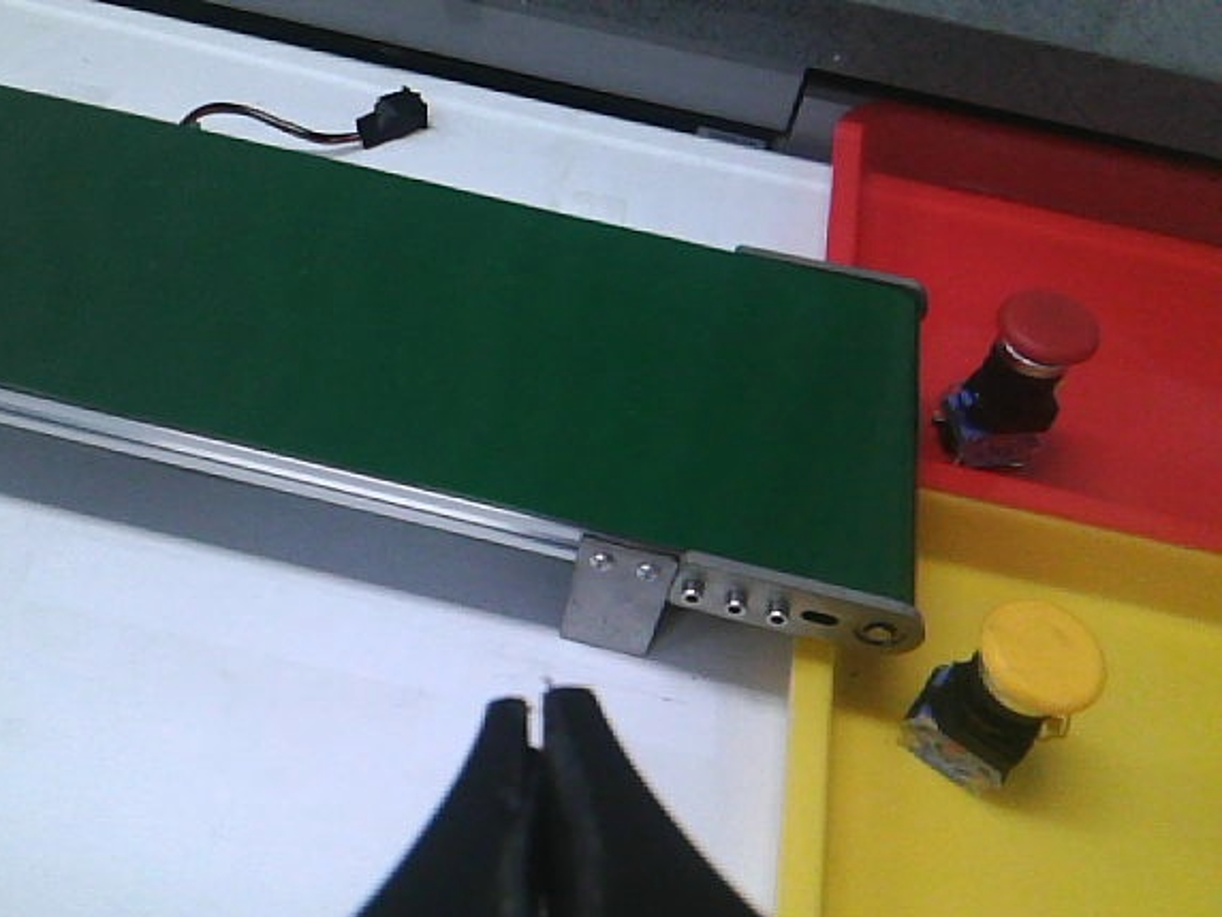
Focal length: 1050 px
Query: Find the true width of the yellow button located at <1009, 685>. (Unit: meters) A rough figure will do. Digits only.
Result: 0.04
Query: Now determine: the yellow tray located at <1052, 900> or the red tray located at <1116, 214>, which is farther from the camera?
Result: red tray
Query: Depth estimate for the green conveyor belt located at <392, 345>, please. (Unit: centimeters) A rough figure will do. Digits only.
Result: 38
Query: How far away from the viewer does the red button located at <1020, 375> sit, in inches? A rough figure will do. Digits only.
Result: 16
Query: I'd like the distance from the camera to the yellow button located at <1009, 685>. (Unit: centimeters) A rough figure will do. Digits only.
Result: 32
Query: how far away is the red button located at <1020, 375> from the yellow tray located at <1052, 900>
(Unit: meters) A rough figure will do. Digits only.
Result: 0.19
